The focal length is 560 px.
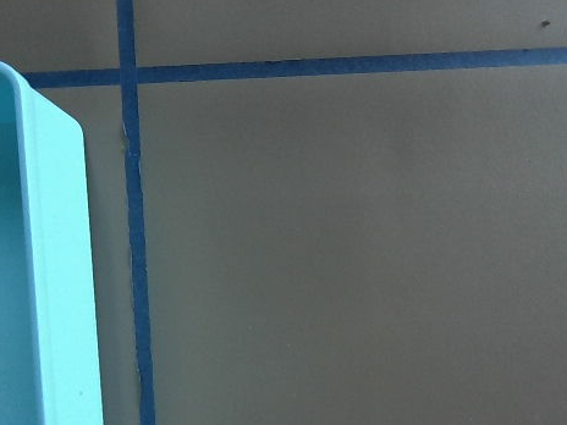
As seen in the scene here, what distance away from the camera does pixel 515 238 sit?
1.185ft

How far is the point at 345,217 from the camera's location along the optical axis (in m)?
0.360

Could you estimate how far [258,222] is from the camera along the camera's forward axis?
36.0 centimetres

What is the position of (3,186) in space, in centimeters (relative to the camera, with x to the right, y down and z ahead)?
(-17.3, -1.6, 35.0)

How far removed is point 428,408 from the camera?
362 mm

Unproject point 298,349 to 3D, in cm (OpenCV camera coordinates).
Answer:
(1.0, 8.8, 36.1)

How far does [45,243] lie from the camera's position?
26.9cm

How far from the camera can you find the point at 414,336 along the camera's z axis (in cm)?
36.2

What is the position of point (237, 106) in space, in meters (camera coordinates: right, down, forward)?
(-0.029, -0.067, 0.359)

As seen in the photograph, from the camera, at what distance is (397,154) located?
36.0 centimetres

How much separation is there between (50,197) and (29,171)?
31mm

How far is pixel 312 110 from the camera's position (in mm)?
359

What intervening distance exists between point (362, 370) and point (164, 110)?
0.684 ft

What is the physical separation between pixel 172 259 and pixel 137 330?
0.167 feet

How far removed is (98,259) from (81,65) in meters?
0.123

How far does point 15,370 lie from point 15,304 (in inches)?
1.62

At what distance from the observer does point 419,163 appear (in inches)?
14.17

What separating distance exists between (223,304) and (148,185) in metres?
0.090
